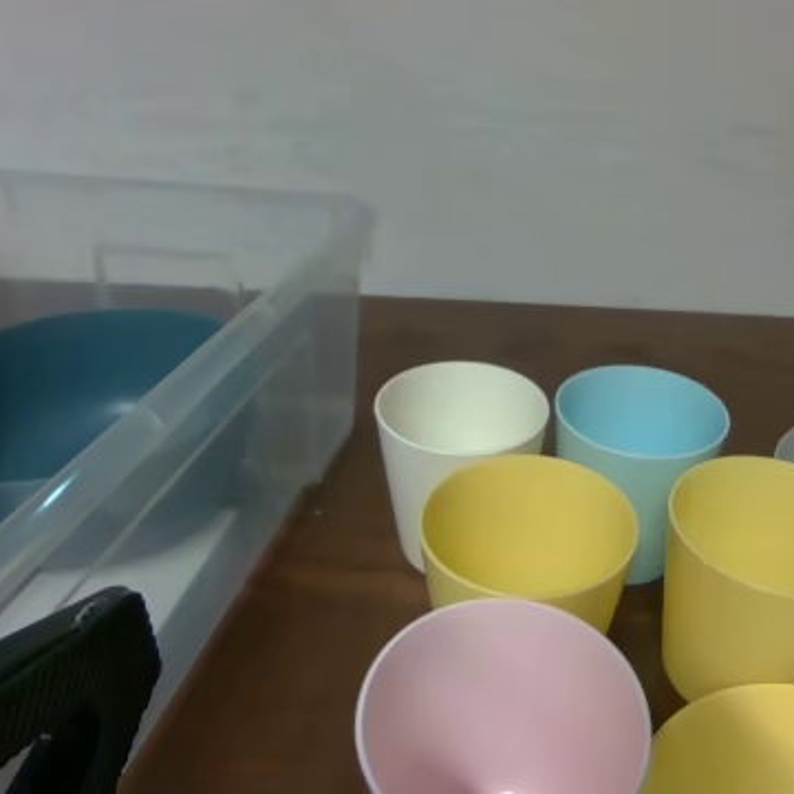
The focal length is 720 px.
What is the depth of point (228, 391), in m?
0.237
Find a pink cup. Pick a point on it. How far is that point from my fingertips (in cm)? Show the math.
Where the fingertips would meet: at (483, 657), depth: about 9.5 cm
Pink cup: at (503, 706), depth: about 23.0 cm
Forward = object depth - fingertip depth = 23.0 - 9.5 = 13.5 cm
Right of the fingertips: about 0.6 cm
Down from the fingertips: about 6.6 cm
Total distance = sqrt(forward^2 + right^2 + down^2) = sqrt(13.5^2 + 0.6^2 + 6.6^2) = 15.0 cm
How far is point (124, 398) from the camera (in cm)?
40.4
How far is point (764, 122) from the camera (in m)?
0.526
